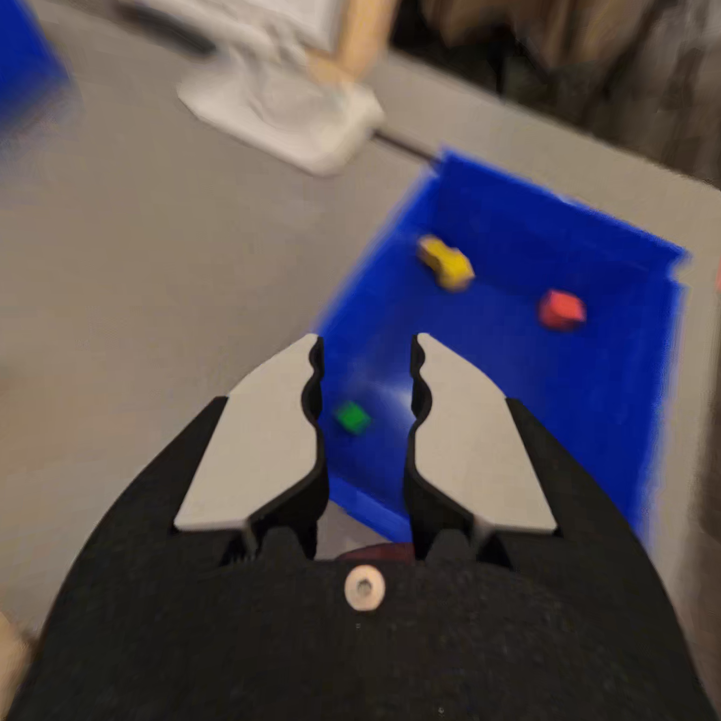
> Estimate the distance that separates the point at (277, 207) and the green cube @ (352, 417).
Estimated: 26.8 centimetres.
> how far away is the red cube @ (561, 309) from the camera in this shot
Approximately 31.4 centimetres.
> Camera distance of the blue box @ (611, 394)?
Around 24.5 centimetres.
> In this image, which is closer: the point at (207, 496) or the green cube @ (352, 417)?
The point at (207, 496).
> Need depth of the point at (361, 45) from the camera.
Roughly 26.9 centimetres.
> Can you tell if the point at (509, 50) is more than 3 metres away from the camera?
No
